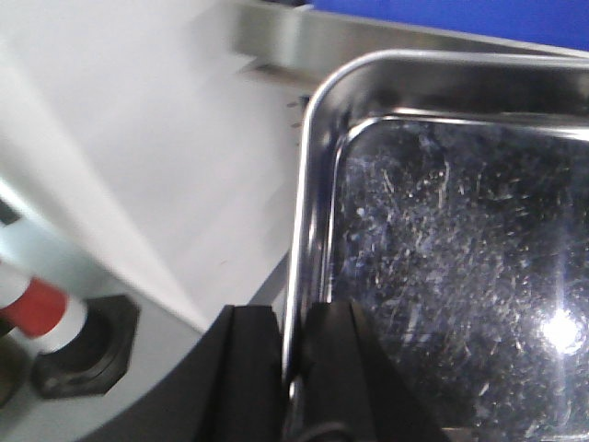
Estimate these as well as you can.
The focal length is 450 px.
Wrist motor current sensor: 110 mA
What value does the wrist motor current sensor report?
110 mA
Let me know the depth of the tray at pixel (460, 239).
approximately 16.5 cm
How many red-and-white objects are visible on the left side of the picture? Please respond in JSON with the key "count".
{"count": 1}
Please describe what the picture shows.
The picture shows a close view of a shiny metal tray-like object with rounded corners, with dark gripper parts at its near edge and a blurred pale surface and other items behind it.
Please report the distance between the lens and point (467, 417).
approximately 15.1 cm
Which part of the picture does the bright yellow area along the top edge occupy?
The area along the top edge is blue rather than yellow, and it lies towards the upper right.
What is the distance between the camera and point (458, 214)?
approximately 16.7 cm
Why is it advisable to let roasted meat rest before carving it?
Resting allows the juices to redistribute, so that the meat remains moist when it is carved.
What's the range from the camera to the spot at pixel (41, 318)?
approximately 105.0 cm
